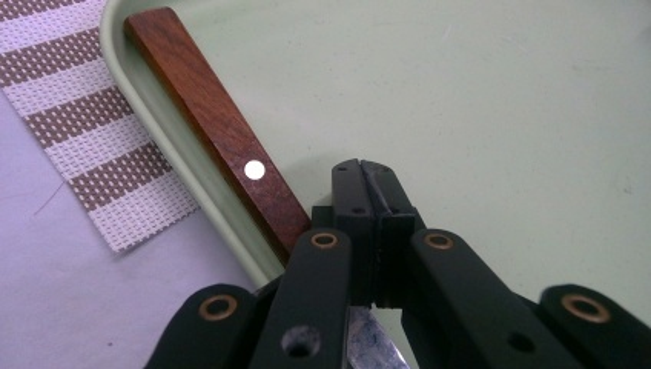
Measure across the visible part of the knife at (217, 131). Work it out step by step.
True size ≈ 1.4 cm
Edges: (203, 142), (241, 116)
Size in the image = sqrt((241 - 203)^2 + (142 - 116)^2) = 46 px
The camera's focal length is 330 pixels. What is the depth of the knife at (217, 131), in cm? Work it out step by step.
Distance = focal length * true size / size in the image = 330 * 1.4 / 46 = 10.0 cm
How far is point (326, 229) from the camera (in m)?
0.073
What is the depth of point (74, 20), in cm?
11.0
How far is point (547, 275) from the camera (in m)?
0.130
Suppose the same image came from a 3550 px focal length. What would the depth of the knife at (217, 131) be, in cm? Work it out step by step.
Distance = focal length * true size / size in the image = 3550 * 1.4 / 46 = 108.0 cm
